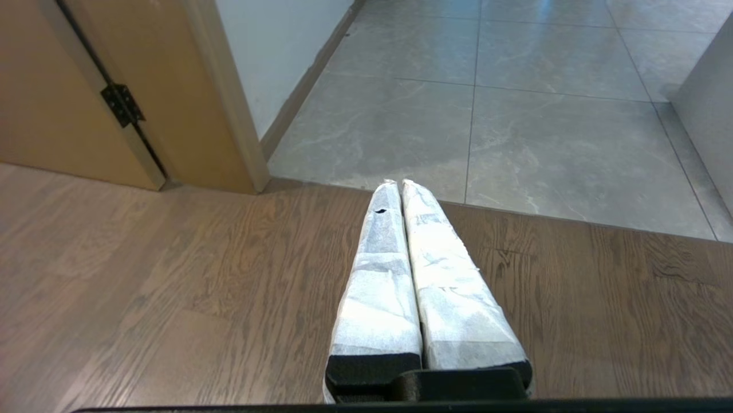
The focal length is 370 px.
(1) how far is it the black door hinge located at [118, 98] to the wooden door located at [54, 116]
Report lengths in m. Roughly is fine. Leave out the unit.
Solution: 0.21
